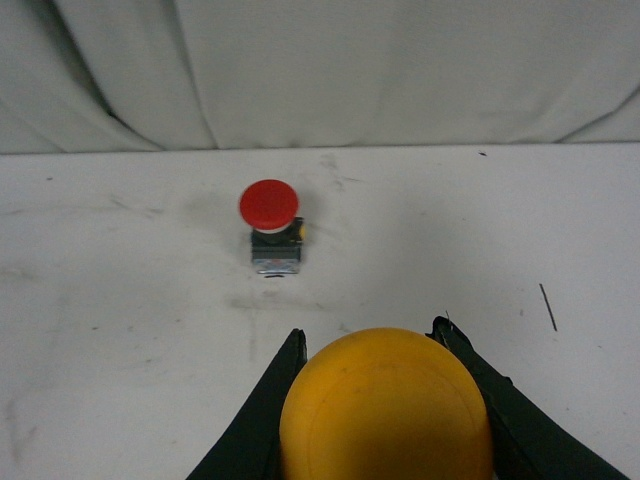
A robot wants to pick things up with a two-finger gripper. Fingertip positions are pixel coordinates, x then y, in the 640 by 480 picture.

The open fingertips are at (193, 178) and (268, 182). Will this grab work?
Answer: No

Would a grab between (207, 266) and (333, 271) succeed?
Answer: No

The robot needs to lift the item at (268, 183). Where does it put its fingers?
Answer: [[233, 220], [313, 222]]

